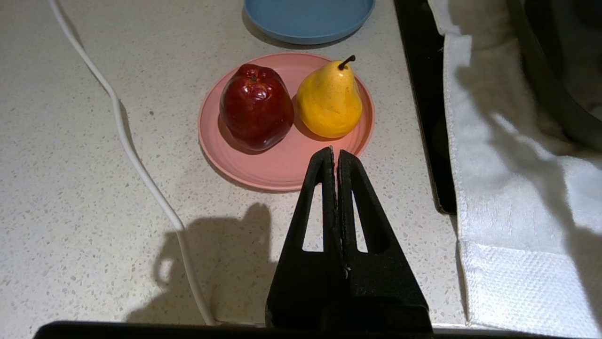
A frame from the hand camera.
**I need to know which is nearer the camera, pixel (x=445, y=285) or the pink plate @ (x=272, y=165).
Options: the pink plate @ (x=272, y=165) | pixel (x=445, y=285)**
pixel (x=445, y=285)

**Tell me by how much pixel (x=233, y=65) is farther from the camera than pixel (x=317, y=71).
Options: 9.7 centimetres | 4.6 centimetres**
9.7 centimetres

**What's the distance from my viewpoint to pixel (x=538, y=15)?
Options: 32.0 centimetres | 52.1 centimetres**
32.0 centimetres

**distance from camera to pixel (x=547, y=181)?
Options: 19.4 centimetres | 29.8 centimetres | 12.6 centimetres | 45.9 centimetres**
29.8 centimetres

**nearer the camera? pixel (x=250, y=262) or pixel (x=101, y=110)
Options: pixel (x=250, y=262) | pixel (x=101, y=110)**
pixel (x=250, y=262)

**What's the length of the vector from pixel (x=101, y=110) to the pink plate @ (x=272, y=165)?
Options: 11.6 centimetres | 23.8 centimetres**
23.8 centimetres

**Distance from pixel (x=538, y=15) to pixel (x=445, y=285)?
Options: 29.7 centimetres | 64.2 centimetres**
29.7 centimetres

